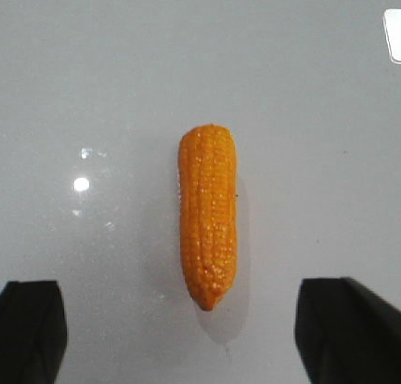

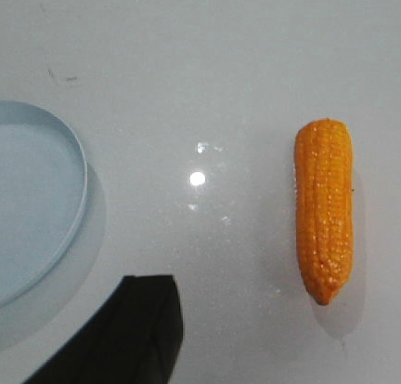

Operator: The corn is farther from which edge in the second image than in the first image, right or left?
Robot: left
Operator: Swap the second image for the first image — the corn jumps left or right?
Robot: left
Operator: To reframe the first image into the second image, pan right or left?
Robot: left
